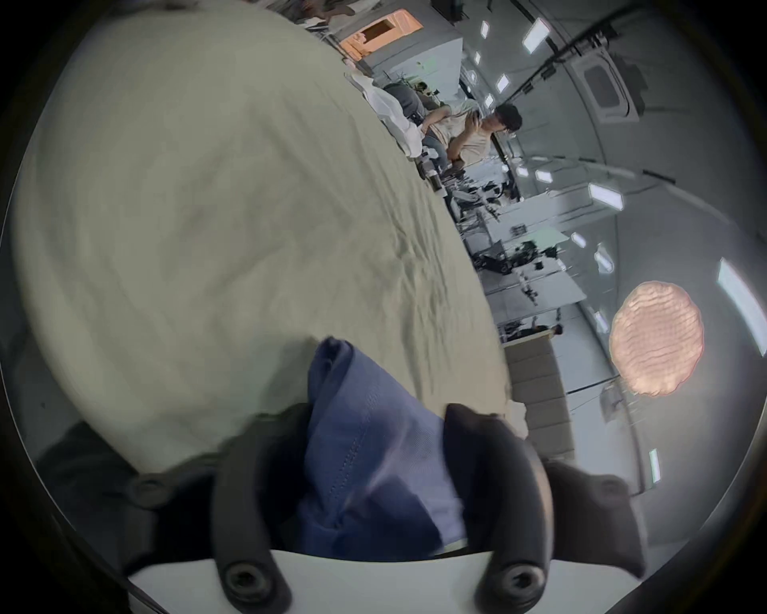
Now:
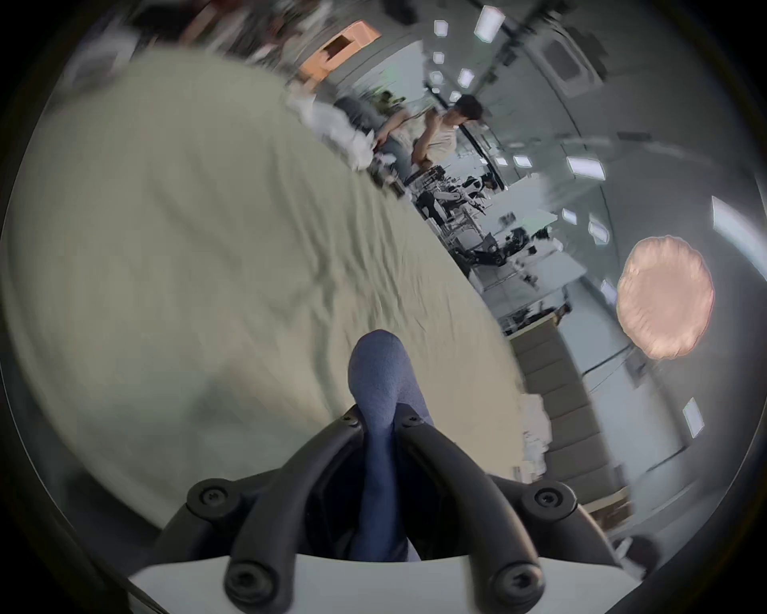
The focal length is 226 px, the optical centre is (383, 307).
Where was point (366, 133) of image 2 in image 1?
[417, 124]
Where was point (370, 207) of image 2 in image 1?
[421, 197]
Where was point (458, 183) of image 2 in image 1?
[476, 185]
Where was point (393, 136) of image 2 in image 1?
[432, 130]
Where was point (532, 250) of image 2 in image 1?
[539, 265]
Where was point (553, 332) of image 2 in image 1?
[546, 348]
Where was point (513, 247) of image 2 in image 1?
[521, 259]
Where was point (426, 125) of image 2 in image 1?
[465, 126]
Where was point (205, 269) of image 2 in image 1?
[322, 220]
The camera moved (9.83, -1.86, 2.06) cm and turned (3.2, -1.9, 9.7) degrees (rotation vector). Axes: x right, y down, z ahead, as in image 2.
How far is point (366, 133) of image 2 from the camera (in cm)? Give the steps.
Same point in image 1: (417, 124)
Lens distortion: too large to triangulate
Depth ≈ 65.5 cm
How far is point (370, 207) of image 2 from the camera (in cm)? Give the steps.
Same point in image 1: (421, 197)
Lens distortion: too large to triangulate
Depth ≈ 51.5 cm
